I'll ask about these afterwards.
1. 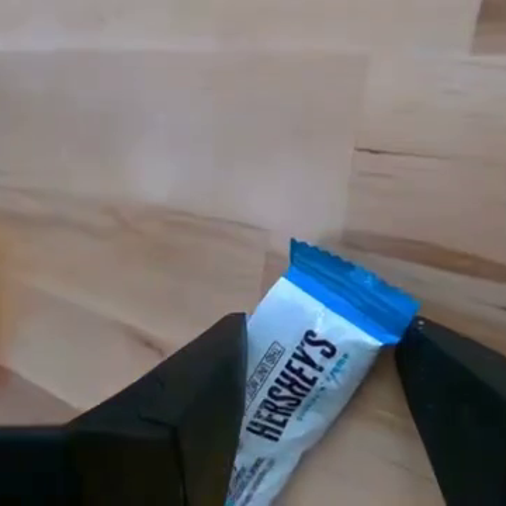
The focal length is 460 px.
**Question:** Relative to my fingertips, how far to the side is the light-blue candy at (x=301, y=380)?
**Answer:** 0.3 inches left

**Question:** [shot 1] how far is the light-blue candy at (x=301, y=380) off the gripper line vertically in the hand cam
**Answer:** 0.2 inches down

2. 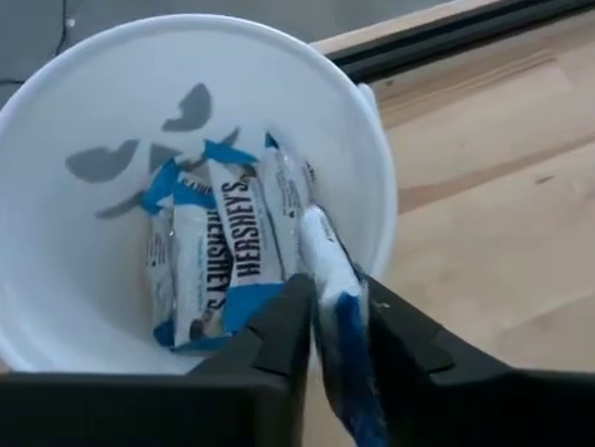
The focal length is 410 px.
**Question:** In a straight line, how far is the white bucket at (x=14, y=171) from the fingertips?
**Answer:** 5.1 inches

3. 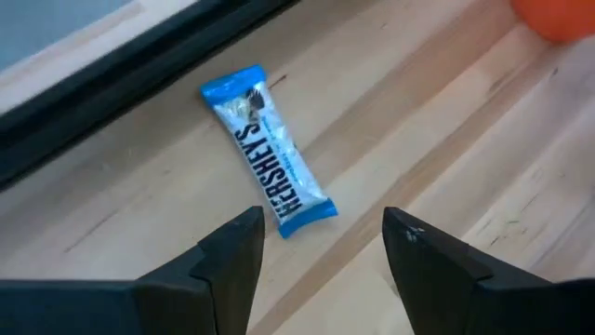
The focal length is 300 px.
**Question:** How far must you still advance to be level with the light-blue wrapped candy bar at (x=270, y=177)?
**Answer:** 1.9 inches

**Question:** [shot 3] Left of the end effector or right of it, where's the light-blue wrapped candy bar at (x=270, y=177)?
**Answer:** Left

